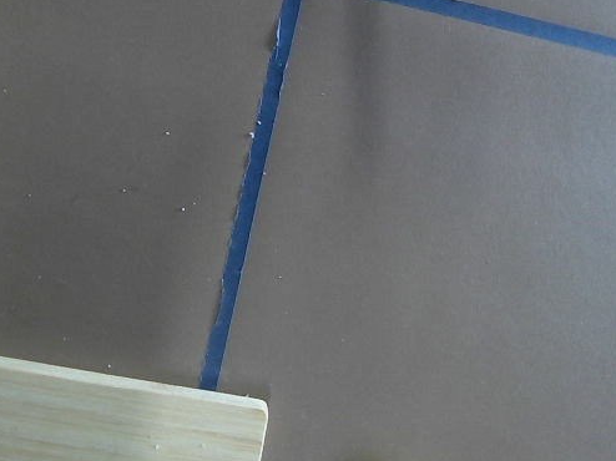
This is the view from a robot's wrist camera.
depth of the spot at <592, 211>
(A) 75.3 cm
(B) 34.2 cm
(B) 34.2 cm
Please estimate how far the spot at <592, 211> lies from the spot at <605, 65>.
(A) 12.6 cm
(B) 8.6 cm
(B) 8.6 cm
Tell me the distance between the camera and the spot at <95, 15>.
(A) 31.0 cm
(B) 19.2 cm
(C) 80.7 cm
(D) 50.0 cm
(A) 31.0 cm
